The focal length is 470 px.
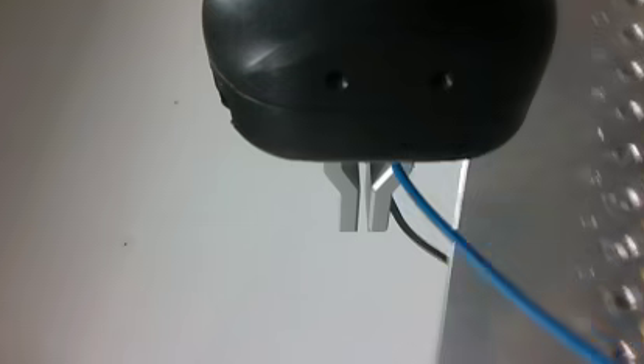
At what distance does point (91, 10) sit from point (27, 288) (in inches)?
38.72

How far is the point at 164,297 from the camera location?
1.135 meters

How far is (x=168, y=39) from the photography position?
148.9cm

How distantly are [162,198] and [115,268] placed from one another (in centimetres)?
21.2

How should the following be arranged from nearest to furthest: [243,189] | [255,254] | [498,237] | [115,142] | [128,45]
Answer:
[498,237] < [255,254] < [243,189] < [115,142] < [128,45]

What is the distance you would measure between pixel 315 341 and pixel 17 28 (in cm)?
169.9

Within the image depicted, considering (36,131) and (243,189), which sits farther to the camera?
(36,131)

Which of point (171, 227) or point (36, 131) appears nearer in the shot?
point (171, 227)

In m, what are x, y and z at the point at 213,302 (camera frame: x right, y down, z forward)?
(-0.248, 0.277, 1.084)

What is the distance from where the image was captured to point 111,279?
121.2 cm

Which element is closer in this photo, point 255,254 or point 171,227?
point 255,254

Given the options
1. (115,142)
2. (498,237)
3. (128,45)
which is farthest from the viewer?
(128,45)

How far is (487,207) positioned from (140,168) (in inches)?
49.67

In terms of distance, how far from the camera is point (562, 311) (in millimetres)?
175

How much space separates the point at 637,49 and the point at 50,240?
4.812 feet

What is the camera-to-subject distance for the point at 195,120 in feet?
4.324

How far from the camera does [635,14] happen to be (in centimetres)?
21.0

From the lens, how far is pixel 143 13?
1.587 meters

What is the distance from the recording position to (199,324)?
1.073 metres

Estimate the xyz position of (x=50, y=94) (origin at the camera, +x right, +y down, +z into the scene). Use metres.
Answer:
(-0.904, -0.292, 1.602)

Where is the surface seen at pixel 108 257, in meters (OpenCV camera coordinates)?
(-0.558, 0.197, 1.243)

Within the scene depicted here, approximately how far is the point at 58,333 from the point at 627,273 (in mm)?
1344

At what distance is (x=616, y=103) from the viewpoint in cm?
19.8
